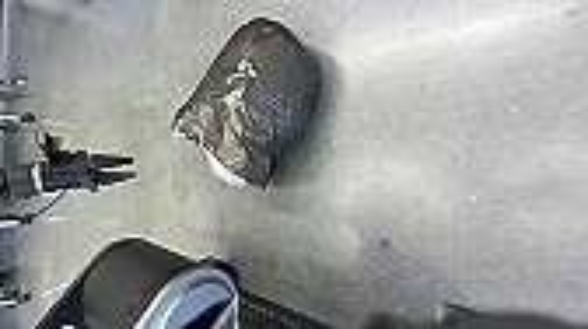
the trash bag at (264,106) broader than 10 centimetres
Yes

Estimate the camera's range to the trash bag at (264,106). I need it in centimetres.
Maybe 61.0 centimetres.

